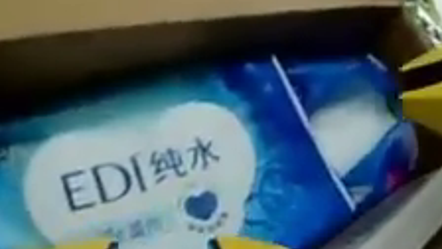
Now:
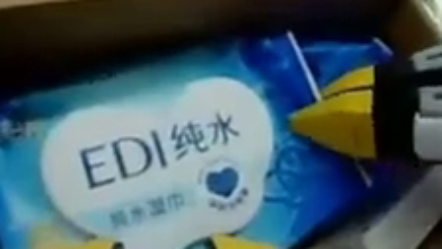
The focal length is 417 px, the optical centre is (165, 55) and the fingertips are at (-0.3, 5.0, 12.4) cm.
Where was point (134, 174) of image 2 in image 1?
[113, 198]
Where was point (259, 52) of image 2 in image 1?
[242, 76]
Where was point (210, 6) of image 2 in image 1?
[194, 32]
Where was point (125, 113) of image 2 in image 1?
[105, 139]
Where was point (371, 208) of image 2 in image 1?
[357, 228]
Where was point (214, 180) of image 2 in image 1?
[193, 204]
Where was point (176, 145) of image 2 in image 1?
[155, 170]
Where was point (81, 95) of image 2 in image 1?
[63, 123]
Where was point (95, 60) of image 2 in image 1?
[77, 87]
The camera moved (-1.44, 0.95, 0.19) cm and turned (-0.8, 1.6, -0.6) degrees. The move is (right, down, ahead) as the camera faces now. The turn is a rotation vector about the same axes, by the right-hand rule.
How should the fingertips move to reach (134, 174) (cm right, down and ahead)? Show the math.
Same point in image 1: (113, 198)
Lens distortion: small
Without the rotation = (113, 198) rotated by (0.8, -1.6, 0.6) degrees = (100, 191)
Parallax in x = 100 − 134 = -34 px
Pixels from centre = 100 − 165 = -65 px
Depth = (focal length × move right − pixels from centre × move ahead) ÷ parallax = (417 × (-1.44) − (-65) × 0.19) ÷ (-34) = (-600.48 − (-12.35)) ÷ (-34) = -588.13 ÷ (-34) = 17.3 cm
Right of the camera ≈ -1.3 cm
Down from the camera ≈ 5.1 cm
Offset = (right, down, depth) − fingertips = (-1.3, 5.1, 17.3) − (-0.3, 5.0, 12.4) = (-1.0, 0.1, 4.9) cm
Between the fingers? no
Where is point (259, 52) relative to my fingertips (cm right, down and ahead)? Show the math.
Same point in image 1: (242, 76)
Lens distortion: small
Without the rotation = (242, 76) rotated by (0.8, -1.6, 0.6) degrees = (230, 71)
Parallax in x = 230 − 259 = -29 px
Pixels from centre = 230 − 165 = 65 px
Depth = (focal length × move right − pixels from centre × move ahead) ÷ parallax = (417 × (-1.44) − 65 × 0.19) ÷ (-29) = (-600.48 − 12.35) ÷ (-29) = -612.83 ÷ (-29) = 21.1 cm
Right of the camera = (x − centre x) × depth ÷ focal length = (259 − 165) × 21.1 ÷ 417 = 4.8 cm
Down from the camera = (y − centre y) × depth ÷ focal length = (52 − 55) × 21.1 ÷ 417 = -0.2 cm
Offset = (right, down, depth) − fingertips = (4.8, -0.2, 21.1) − (-0.3, 5.0, 12.4) = (5.1, -5.2, 8.7) cm
Between the fingers? no
